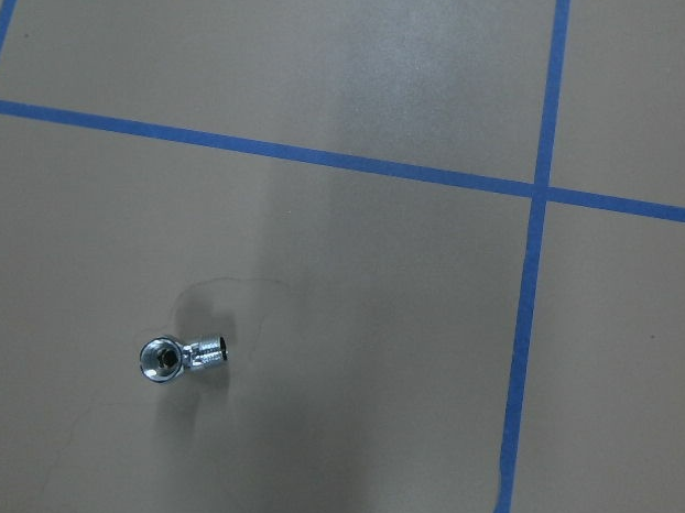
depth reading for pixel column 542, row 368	32.6 cm.
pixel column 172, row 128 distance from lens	35.7 cm.
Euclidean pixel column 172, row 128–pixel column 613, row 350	33.2 cm.
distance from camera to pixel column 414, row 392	32.6 cm.
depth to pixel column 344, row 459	32.1 cm.
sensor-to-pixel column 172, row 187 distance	35.1 cm.
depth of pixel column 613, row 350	32.6 cm.
